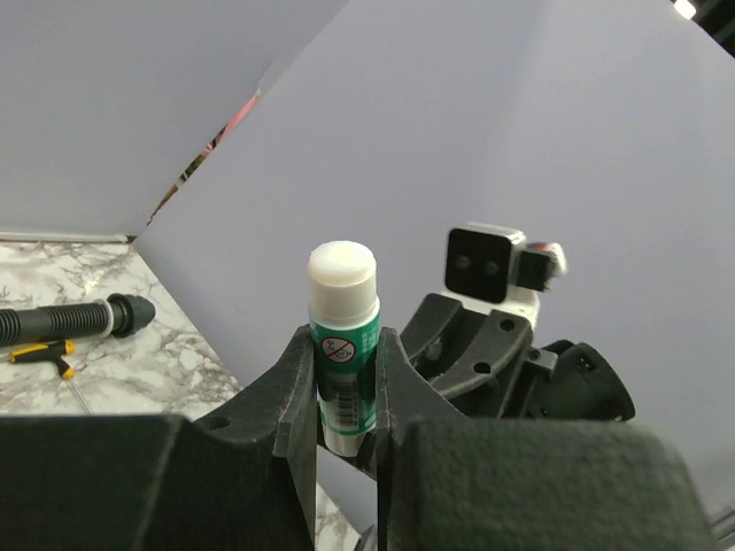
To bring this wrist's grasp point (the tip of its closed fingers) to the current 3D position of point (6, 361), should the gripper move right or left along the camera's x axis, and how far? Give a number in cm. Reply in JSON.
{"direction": "left", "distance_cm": 43.1}

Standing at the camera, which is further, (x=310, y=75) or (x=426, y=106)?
(x=310, y=75)

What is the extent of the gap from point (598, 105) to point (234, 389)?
30.68 inches

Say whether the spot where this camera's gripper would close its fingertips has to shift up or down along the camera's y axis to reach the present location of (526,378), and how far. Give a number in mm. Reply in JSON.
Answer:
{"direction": "down", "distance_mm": 32}

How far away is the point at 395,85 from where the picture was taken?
0.773 metres

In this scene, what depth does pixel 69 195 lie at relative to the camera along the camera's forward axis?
0.721 m

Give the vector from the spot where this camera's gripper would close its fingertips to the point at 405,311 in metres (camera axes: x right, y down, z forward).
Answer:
(0.067, 0.035, 0.647)

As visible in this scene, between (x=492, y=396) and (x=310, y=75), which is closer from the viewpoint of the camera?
(x=492, y=396)

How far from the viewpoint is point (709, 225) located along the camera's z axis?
2.164ft

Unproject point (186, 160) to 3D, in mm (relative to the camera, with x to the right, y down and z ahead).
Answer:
(-360, -236, 873)

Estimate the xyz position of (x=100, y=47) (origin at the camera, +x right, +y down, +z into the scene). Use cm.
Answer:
(-34.5, -29.7, 56.6)

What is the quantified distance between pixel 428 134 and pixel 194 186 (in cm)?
47.7

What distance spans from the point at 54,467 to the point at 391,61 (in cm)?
84.0

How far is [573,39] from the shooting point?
0.689 meters

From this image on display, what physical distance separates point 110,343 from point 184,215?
329 millimetres

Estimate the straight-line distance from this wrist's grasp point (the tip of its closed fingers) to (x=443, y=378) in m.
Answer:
0.062

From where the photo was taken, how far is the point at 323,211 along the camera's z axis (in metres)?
0.826

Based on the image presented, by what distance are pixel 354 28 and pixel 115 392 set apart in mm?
703

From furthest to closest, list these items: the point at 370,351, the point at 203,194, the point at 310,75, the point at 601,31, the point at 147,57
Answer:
the point at 203,194 > the point at 310,75 > the point at 601,31 > the point at 147,57 > the point at 370,351

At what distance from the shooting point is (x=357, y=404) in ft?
0.279

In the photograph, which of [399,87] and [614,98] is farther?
[399,87]

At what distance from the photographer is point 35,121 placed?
1.909 ft

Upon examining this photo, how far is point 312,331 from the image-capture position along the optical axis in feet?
0.412

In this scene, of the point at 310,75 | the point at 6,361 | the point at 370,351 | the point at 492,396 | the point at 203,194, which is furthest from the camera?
the point at 203,194

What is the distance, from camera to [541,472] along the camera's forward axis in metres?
0.032

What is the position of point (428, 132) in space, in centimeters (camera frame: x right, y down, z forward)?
(9.7, -25.2, 76.3)

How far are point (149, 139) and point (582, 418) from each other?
0.769 metres
